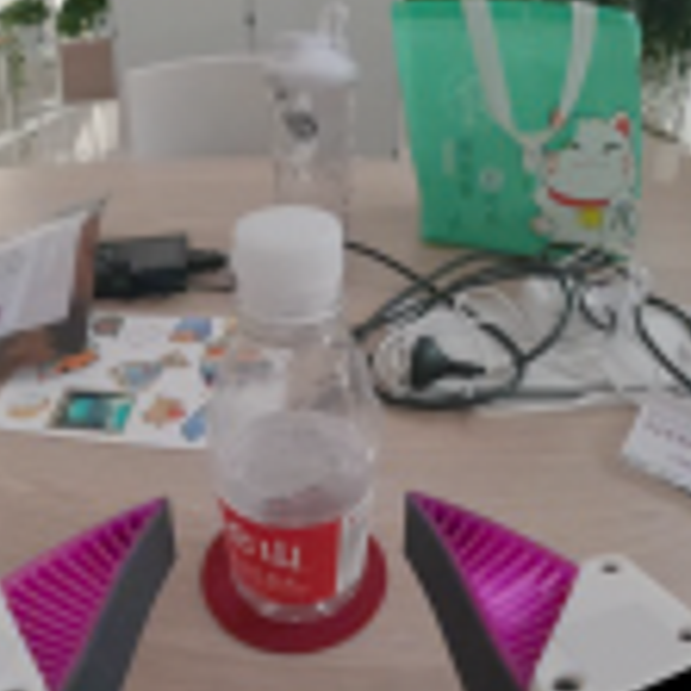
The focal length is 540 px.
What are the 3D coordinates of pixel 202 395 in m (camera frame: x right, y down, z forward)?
(-0.094, 0.034, 0.352)

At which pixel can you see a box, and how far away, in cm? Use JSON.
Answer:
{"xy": [3, 289], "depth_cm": 41.3}

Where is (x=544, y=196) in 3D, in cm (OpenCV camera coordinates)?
(19.4, -13.9, 48.5)

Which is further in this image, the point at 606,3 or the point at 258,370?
the point at 606,3

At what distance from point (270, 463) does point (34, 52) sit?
3358 mm

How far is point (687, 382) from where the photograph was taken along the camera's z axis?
352 mm

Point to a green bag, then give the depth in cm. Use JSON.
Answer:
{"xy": [538, 115], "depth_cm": 44.5}

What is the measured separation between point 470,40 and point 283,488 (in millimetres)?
432

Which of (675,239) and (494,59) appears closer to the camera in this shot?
(494,59)

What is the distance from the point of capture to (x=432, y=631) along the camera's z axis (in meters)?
0.22

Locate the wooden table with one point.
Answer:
(214,476)

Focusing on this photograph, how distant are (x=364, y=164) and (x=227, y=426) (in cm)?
69.9

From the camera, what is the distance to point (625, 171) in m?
0.45

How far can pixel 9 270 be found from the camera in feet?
1.41

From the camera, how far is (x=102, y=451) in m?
0.30

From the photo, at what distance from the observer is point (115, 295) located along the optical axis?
1.466 feet

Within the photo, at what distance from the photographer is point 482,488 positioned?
0.962 feet

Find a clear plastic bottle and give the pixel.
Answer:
[295,494]

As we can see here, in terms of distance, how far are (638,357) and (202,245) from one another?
0.43 m

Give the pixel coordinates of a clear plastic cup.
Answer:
[314, 140]

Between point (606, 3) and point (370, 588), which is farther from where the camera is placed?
point (606, 3)

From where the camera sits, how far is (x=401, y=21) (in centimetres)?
44.6
